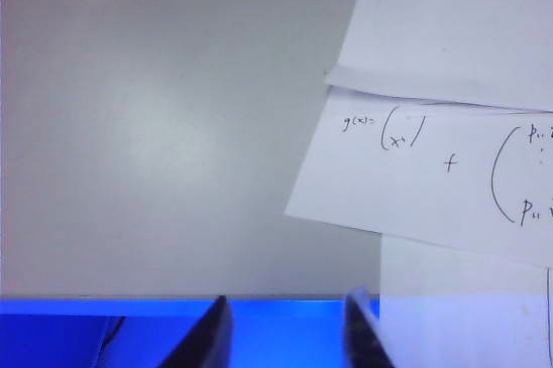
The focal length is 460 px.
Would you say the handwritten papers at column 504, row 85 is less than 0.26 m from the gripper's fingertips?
yes
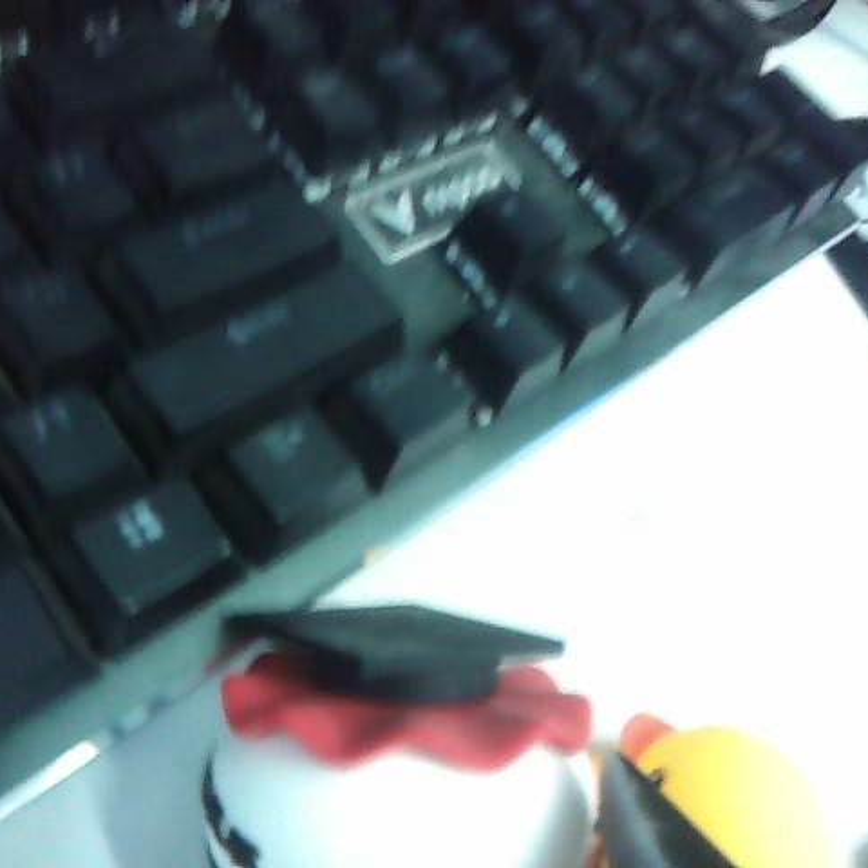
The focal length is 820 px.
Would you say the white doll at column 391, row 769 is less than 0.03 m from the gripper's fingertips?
yes
